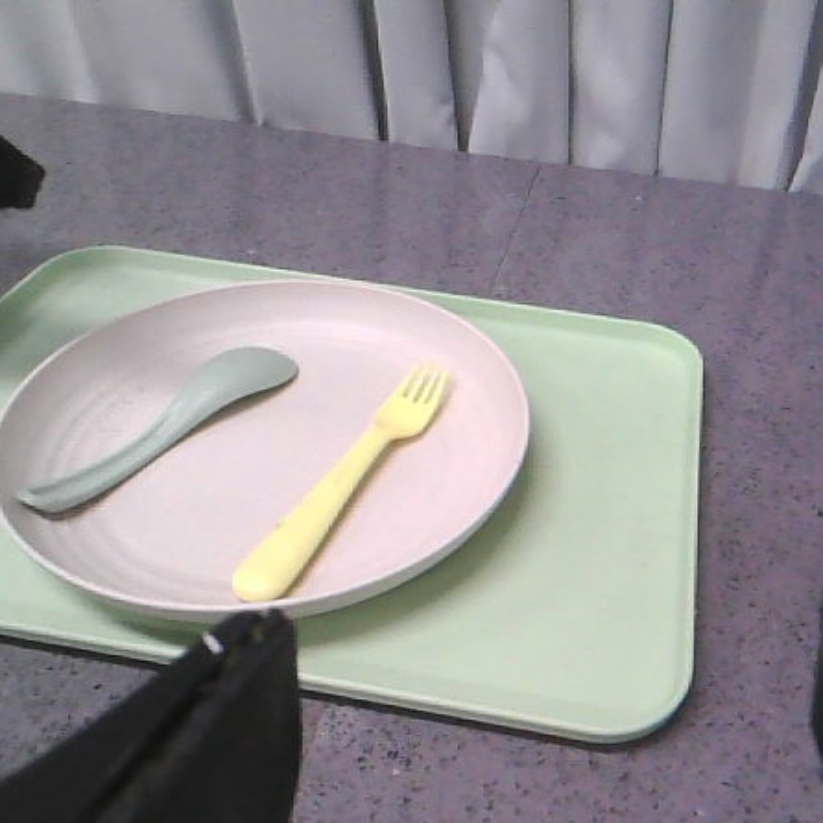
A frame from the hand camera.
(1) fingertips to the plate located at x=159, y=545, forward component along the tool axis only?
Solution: 233 mm.
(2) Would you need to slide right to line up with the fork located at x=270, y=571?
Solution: Nope.
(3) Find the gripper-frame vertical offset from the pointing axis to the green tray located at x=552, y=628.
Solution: Down: 130 mm.
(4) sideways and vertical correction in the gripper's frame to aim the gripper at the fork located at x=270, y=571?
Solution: Left: 108 mm; down: 110 mm.
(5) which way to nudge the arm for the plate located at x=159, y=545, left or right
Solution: Left.
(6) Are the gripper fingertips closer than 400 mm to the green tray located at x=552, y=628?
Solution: Yep.
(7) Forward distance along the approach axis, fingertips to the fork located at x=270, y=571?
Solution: 217 mm.
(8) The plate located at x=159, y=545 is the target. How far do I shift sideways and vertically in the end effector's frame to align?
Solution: Left: 158 mm; down: 108 mm.
